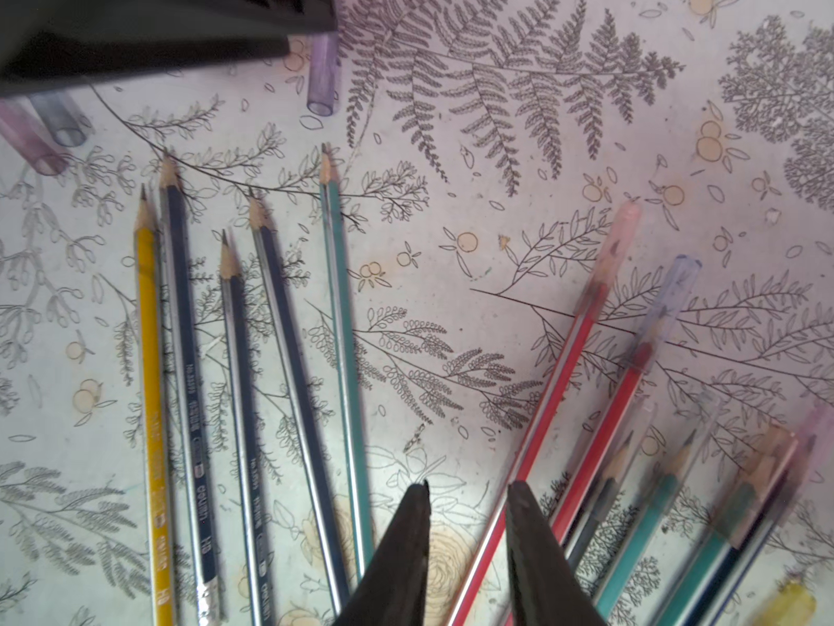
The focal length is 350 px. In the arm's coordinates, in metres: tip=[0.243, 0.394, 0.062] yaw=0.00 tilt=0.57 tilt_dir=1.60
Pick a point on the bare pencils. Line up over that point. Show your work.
Bare pencils: pixel (292, 368)
Where the gripper would land: (470, 454)
Error right in the image ≈ -0.072 m
Error up in the image ≈ 0.032 m
Image right, in the arm's axes = (cos(yaw), sin(yaw)) = (cos(0.00), sin(0.00)) = (1.000, 0.000)
Image up, in the arm's axes = (-sin(yaw), cos(yaw)) = (0.000, 1.000)
Move = error right × image right + error up × image up = -0.072 × (1.000, 0.000) + 0.032 × (0.000, 1.000) = (-0.072, 0.032) m
Goal = tip + move = (0.243, 0.394) + (-0.072, 0.032) = (0.171, 0.426) m
Distance to move = √((-0.072)² + 0.032²) = 0.079 m
Lined up to begin with (within 0.02 m)? 0.079 ≥ 0.02, so no
